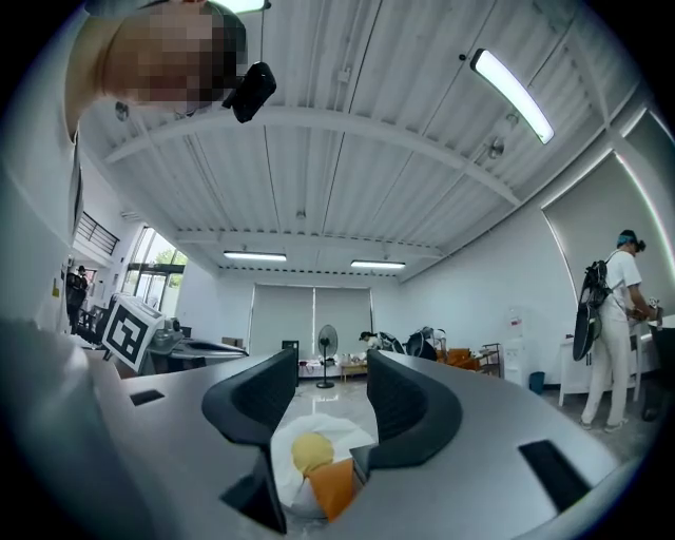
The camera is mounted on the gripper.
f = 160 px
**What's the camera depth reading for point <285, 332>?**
3.89 m.

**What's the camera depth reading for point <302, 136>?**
1.19 m.

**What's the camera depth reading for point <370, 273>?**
4.61 m.

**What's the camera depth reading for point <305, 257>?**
3.56 m.

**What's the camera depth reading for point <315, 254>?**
3.45 m.

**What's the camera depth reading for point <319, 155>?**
1.39 m.

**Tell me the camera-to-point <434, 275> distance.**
3.59 m.

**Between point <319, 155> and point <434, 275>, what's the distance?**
3.63 m.

